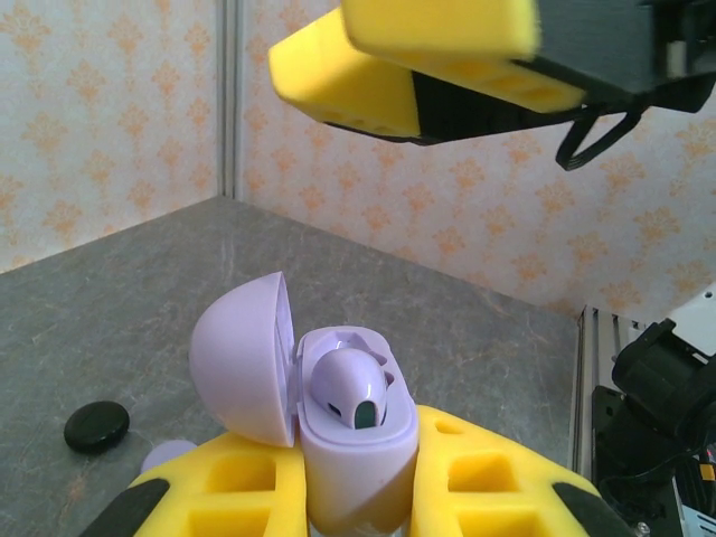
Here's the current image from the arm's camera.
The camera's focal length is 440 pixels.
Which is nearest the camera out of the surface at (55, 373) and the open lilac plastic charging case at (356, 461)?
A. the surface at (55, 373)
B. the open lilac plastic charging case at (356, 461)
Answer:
B
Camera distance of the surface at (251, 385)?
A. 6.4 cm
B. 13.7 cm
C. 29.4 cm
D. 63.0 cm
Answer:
A
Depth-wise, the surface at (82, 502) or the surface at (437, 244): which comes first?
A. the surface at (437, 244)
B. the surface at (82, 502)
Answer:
B
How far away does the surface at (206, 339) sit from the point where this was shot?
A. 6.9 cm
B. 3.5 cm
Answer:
A
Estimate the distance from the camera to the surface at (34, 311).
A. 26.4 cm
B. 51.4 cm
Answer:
B
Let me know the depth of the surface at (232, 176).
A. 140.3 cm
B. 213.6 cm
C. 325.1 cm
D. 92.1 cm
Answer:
D
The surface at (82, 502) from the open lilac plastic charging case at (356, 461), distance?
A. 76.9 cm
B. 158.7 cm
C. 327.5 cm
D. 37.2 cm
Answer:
D
